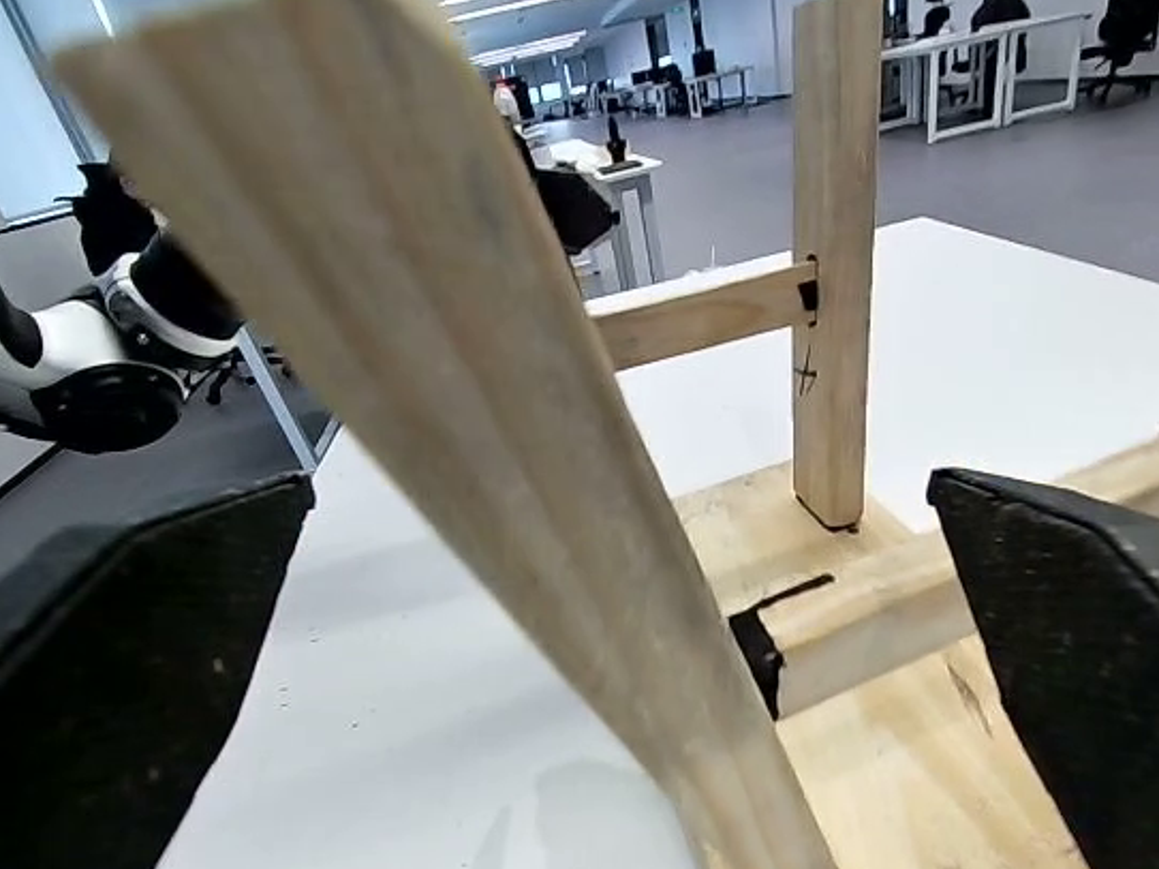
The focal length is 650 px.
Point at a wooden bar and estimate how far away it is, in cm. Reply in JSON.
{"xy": [841, 24], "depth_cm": 22.5}
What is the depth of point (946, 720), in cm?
21.9
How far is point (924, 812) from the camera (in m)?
0.196
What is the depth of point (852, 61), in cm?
23.0
